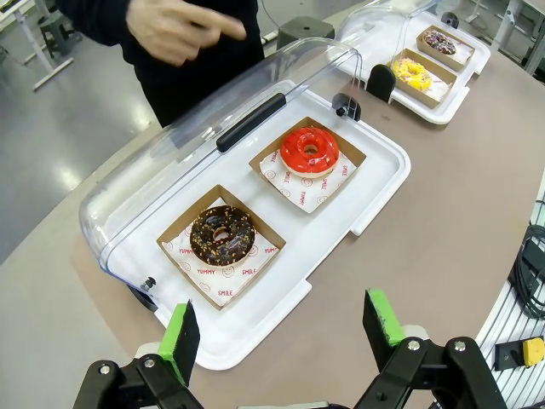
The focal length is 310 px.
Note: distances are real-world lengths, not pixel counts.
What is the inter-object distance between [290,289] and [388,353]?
0.32 metres

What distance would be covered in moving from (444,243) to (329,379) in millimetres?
274

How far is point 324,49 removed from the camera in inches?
14.81

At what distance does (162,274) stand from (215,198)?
140 mm

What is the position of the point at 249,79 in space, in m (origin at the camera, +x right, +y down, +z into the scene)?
(-0.028, -0.163, 0.366)

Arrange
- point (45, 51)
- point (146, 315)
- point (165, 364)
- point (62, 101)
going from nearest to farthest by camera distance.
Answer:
point (165, 364), point (146, 315), point (62, 101), point (45, 51)

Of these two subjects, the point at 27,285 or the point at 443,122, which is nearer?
the point at 443,122

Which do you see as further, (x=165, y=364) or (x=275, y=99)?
(x=275, y=99)

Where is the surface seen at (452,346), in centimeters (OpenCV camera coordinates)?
(6.3, 4.8, 8.7)

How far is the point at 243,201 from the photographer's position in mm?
478

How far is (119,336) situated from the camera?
40.4 cm

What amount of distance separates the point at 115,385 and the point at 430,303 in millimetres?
436

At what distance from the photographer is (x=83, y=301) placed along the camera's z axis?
48.73 inches

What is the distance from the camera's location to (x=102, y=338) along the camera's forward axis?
1.16m

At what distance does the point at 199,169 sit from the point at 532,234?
2.540 ft

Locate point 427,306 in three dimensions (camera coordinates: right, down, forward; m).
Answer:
(0.230, 0.143, 0.398)

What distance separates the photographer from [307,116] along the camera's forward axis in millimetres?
514

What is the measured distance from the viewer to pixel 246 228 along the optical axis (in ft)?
1.41

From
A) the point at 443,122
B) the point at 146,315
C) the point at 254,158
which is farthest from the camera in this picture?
the point at 443,122

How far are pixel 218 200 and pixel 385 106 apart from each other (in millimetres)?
379

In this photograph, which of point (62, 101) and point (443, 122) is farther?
point (62, 101)

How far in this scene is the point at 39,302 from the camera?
4.050ft

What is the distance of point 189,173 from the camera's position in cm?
30.0
